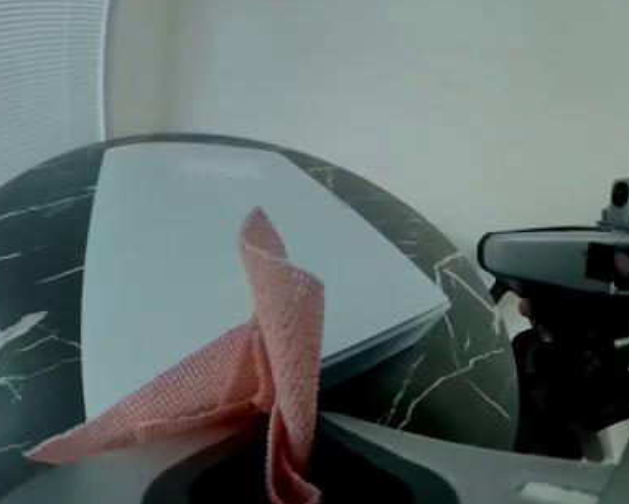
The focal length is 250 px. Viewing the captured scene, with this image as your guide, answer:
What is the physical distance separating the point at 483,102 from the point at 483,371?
0.778 metres

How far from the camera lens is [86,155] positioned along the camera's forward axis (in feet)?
1.125

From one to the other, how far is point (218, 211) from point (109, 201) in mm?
87

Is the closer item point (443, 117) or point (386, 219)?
point (386, 219)

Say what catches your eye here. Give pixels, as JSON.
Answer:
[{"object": "cloth", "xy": [274, 343]}]

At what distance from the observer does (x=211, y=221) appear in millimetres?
169

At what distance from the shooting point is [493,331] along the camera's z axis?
28.4 centimetres

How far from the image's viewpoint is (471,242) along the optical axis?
2.579 ft

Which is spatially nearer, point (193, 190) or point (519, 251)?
point (519, 251)

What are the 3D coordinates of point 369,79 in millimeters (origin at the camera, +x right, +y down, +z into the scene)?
(182, -558, 735)

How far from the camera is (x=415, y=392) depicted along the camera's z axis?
0.586 feet

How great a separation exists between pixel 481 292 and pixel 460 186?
51.5cm

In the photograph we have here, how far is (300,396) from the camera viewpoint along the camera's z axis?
0.077 m

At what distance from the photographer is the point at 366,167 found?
0.844 meters

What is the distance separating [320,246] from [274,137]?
87.6cm

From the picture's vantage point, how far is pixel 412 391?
17.9 cm

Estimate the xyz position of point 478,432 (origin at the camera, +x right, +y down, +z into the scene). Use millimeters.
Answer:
(146, 149, 160)

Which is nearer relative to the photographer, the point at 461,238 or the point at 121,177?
the point at 121,177
